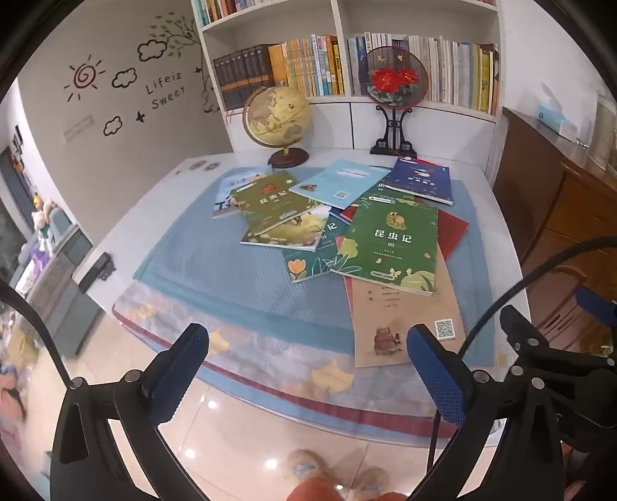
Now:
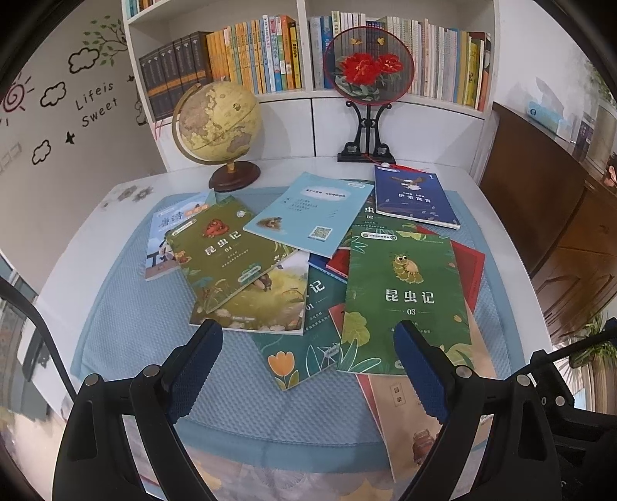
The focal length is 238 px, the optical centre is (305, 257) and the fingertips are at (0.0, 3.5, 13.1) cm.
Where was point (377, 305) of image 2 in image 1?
[367, 237]
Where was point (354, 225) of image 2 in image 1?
[366, 192]
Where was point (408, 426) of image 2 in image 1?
[374, 320]
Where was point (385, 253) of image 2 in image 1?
[383, 209]
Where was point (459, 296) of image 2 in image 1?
[433, 242]
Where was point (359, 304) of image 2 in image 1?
[355, 235]
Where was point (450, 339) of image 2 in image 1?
[418, 266]
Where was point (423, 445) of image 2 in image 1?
[383, 339]
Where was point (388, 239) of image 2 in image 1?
[388, 202]
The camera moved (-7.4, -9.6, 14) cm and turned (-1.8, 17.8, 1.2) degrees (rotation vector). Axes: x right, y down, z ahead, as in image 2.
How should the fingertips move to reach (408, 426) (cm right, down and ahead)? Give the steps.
Same point in image 1: (374, 320)
Lens distortion: too large to triangulate
Depth ≈ 18.9 cm
Right of the camera ≈ 11.0 cm
Down from the camera ≈ 18.2 cm
Offset = (right, down, depth) − fingertips = (11.0, 18.2, 18.9) − (0.0, 3.5, 13.1) = (11.0, 14.7, 5.8) cm
Between the fingers? no
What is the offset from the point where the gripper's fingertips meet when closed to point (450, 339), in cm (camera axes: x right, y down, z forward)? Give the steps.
Same point in image 1: (418, 266)
Lens distortion: too large to triangulate
Depth ≈ 23.3 cm
Right of the camera ≈ 17.3 cm
Down from the camera ≈ 9.8 cm
Offset = (right, down, depth) − fingertips = (17.3, 9.8, 23.3) − (0.0, 3.5, 13.1) = (17.3, 6.3, 10.2) cm
Between the fingers? no
